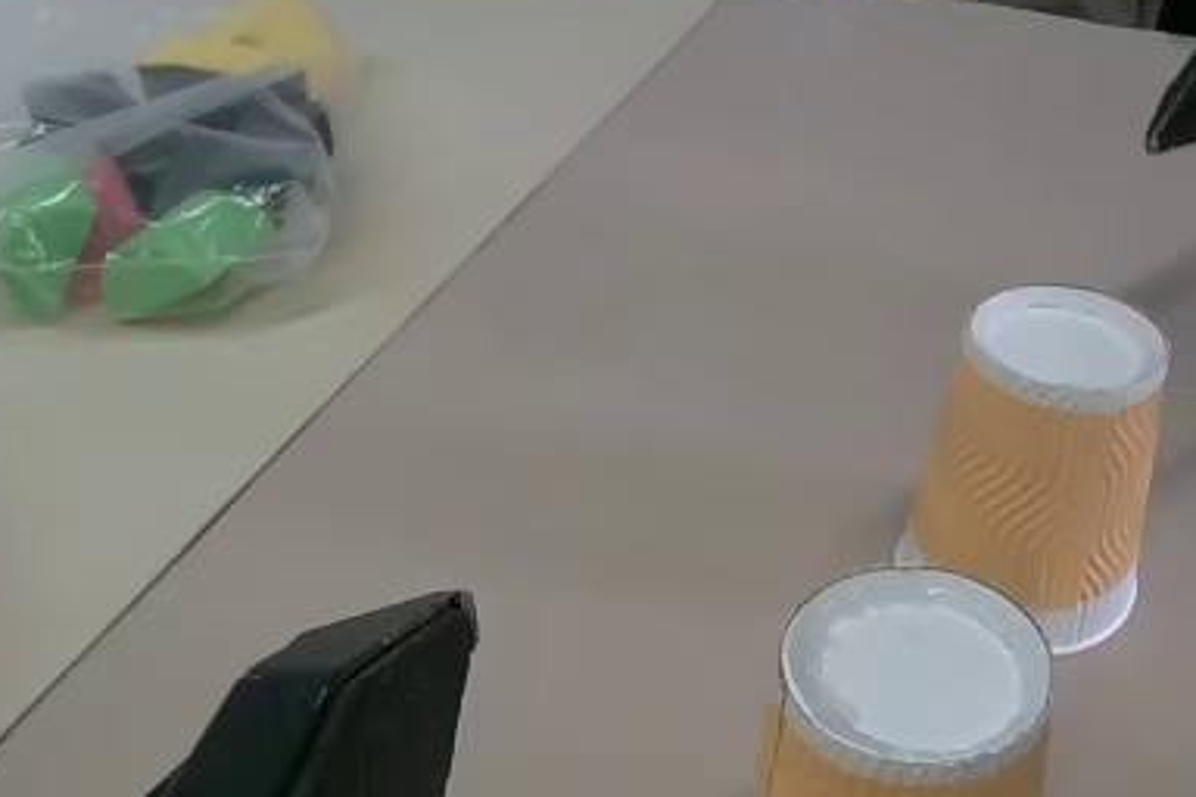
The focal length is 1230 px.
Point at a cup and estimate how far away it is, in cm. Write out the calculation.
Position in the image: (1038, 484)
Edges: (939, 430), (1147, 496)
Apparent size = √((1147 − 939)² + (496 − 430)²) = 218 px
Actual size ≈ 5.7 cm
Depth = focal length × actual size / apparent size = 1230 × 5.7 / 218 = 32.2 cm
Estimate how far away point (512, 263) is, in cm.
48.4
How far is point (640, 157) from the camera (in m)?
0.561
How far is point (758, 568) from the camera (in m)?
0.359
